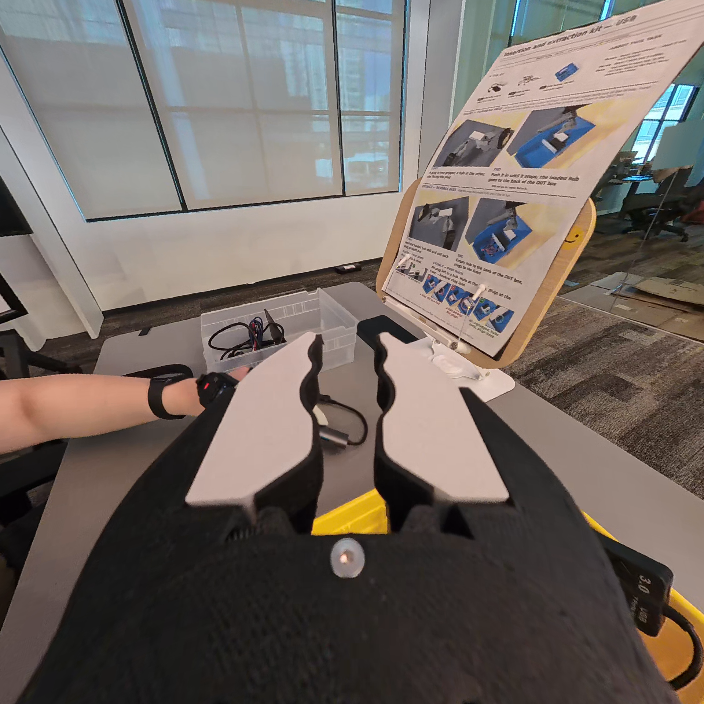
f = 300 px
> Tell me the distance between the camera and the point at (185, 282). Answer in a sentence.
From the viewpoint of this photo, the point at (185, 282) is 2.75 m away.
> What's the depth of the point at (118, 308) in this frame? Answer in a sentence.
Relative to the camera, the point at (118, 308) sits at a depth of 2.60 m.
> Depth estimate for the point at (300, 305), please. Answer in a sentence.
The point at (300, 305) is at a depth of 0.73 m.
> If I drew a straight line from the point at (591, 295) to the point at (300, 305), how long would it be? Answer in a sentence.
From the point at (591, 295) to the point at (300, 305) it is 2.93 m.
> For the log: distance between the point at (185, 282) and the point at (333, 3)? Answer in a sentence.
From the point at (185, 282) to the point at (333, 3) it is 2.63 m.
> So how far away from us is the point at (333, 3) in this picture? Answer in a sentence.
From the lens, the point at (333, 3) is about 2.41 m away.
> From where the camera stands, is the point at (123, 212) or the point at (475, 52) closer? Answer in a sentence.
Checking the point at (123, 212) against the point at (475, 52), the one with less depth is the point at (123, 212).
